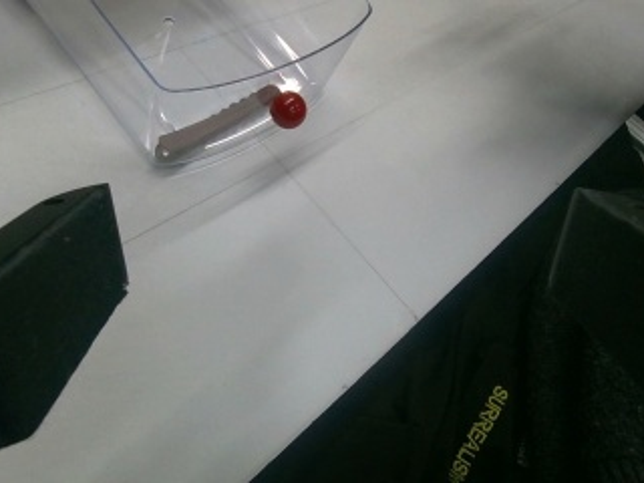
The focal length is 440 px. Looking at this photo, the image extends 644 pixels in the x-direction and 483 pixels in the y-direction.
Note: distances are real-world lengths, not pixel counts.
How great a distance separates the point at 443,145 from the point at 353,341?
142 mm

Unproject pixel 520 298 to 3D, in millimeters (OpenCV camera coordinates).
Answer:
(121, 35, 271)

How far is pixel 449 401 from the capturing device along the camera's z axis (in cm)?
25.4

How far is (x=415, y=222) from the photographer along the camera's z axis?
236mm

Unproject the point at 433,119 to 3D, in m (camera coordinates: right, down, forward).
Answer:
(0.071, -0.077, 0.280)

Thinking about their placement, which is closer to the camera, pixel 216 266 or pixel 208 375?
pixel 208 375

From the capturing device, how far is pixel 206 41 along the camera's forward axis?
255mm

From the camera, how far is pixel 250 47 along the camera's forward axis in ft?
0.865

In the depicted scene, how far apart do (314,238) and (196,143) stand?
7.5 centimetres

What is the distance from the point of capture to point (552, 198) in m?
0.281

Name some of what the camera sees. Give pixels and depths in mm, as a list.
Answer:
- drawer (224, 61): 252 mm

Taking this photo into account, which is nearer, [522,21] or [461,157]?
[461,157]

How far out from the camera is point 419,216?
23.9 cm

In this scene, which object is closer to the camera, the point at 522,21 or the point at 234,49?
the point at 234,49

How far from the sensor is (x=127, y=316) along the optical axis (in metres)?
0.171

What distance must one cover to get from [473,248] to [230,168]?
13.6 cm

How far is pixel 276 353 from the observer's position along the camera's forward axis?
0.182 metres

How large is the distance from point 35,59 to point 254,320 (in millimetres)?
174
